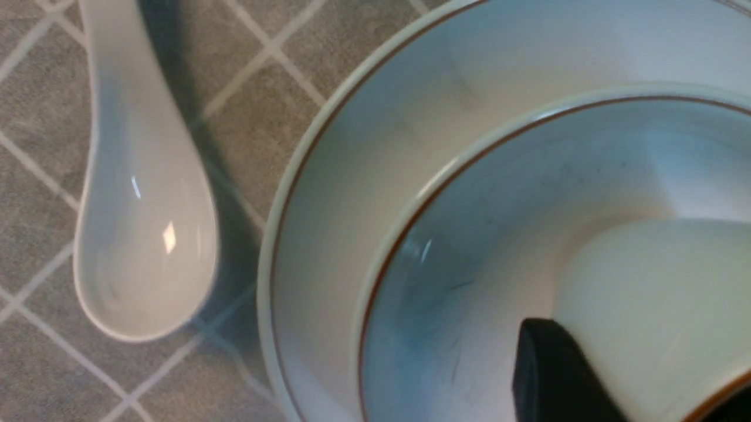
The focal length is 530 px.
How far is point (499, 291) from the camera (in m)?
0.154
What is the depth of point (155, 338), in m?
0.160
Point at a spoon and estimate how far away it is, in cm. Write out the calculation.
Position in the image: (147, 233)
Edge pixels: (144, 340), (151, 49)
Span in pixels = sqrt((151 - 144)**2 + (340 - 49)**2) = 291 px
Physical span ~ 8.5 cm
Depth = focal length * physical span / span in pixels = 530 * 8.5 / 291 = 15.5 cm
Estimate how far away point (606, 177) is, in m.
0.145
